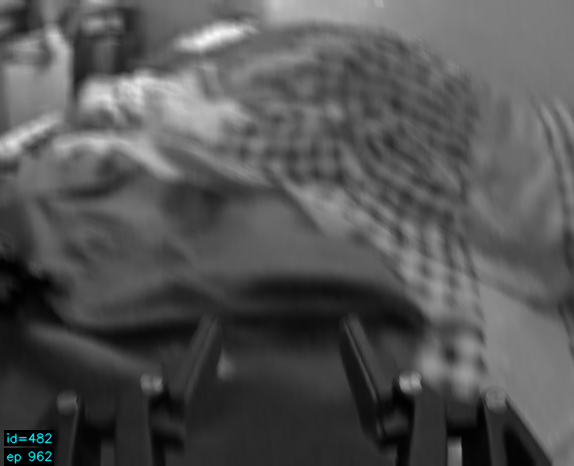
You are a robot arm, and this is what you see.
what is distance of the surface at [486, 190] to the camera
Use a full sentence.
Along the camera's viewing axis, the surface at [486, 190] is 53.4 centimetres out.
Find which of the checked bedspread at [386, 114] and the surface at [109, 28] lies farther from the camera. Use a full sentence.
Depth comparison of the checked bedspread at [386, 114] and the surface at [109, 28]: the farther is the surface at [109, 28].
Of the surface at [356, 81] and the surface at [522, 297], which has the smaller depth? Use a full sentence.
Comparing the surface at [356, 81] with the surface at [522, 297], the nearer to the camera is the surface at [522, 297].
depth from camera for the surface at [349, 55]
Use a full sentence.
The surface at [349, 55] is at a depth of 64.3 centimetres.
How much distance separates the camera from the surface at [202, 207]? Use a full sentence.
The distance between the lens and the surface at [202, 207] is 32.3 centimetres.
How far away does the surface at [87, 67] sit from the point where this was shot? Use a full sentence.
The surface at [87, 67] lies at roughly 106.8 centimetres from the camera.
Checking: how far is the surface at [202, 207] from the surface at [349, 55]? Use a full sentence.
As the crow flies, the surface at [202, 207] to the surface at [349, 55] is 57.8 centimetres.
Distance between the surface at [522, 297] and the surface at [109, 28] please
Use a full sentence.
Measured in 3D, the distance from the surface at [522, 297] to the surface at [109, 28] is 181.9 centimetres.
